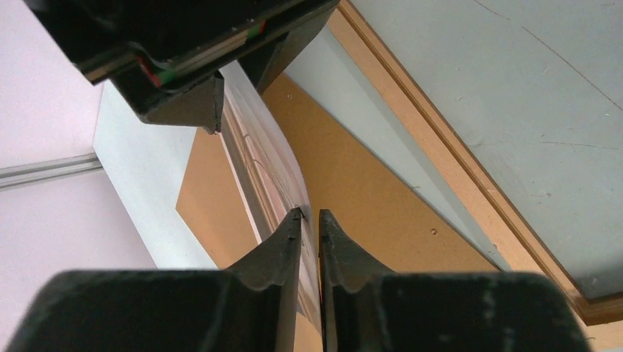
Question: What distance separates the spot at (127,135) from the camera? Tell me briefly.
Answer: Looks like 558 millimeters.

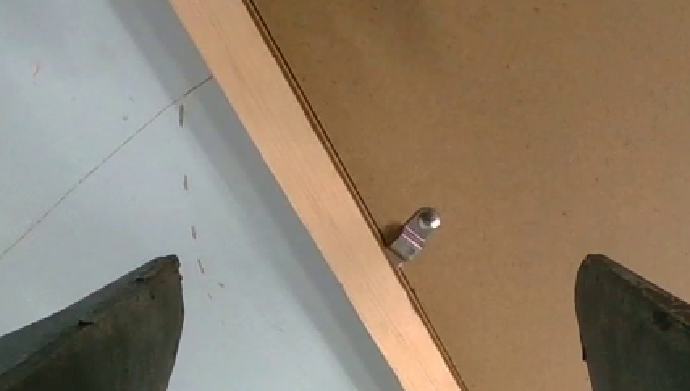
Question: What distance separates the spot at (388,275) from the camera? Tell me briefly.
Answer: Looks like 189 millimeters.

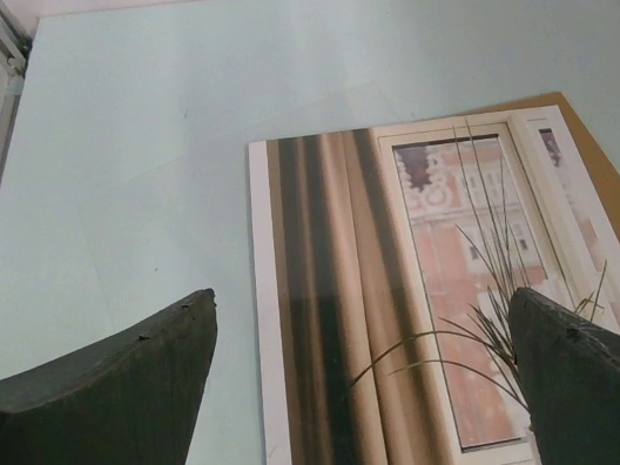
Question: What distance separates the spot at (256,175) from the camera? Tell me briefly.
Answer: Looks like 462 millimeters.

